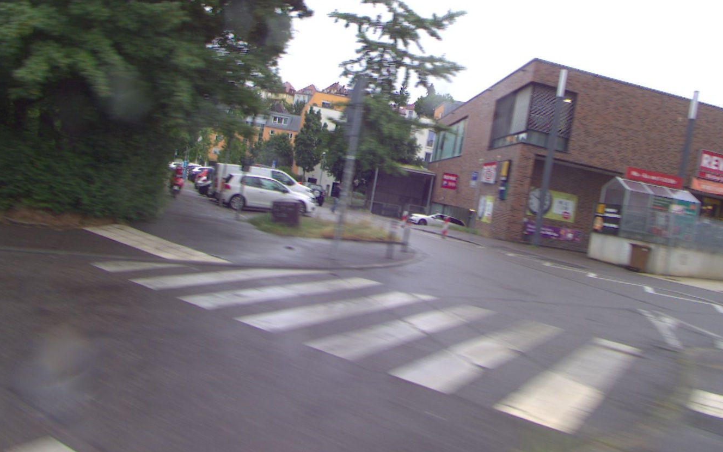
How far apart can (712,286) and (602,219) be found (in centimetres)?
547

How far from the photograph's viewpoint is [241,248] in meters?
10.7

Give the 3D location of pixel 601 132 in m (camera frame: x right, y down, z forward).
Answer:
(12.68, -4.77, 27.64)

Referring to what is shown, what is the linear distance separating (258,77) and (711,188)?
92.9 ft

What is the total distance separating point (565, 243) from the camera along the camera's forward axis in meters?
29.8

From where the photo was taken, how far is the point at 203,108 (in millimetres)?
10438

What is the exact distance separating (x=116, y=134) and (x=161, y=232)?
77.5 inches

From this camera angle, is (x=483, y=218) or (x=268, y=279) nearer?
(x=268, y=279)

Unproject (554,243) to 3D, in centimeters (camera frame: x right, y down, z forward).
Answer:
(1078, 94, 2960)

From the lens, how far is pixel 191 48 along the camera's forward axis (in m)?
10.3

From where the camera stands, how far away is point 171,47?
9196 millimetres

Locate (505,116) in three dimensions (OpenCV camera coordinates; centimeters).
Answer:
(848, -616, 3094)

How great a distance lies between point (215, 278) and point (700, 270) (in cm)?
2023

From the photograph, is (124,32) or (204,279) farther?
(124,32)

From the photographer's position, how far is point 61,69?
8052 mm

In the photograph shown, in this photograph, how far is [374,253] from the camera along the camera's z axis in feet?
43.2

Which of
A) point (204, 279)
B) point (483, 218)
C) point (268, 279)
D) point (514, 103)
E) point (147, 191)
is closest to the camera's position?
point (204, 279)

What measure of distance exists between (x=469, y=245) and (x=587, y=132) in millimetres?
11090

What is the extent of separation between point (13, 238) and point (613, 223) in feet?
69.9

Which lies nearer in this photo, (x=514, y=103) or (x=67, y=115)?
(x=67, y=115)

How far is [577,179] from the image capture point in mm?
29490

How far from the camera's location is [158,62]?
1071cm

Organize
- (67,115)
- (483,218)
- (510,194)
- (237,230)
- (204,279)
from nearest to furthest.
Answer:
1. (204,279)
2. (67,115)
3. (237,230)
4. (510,194)
5. (483,218)
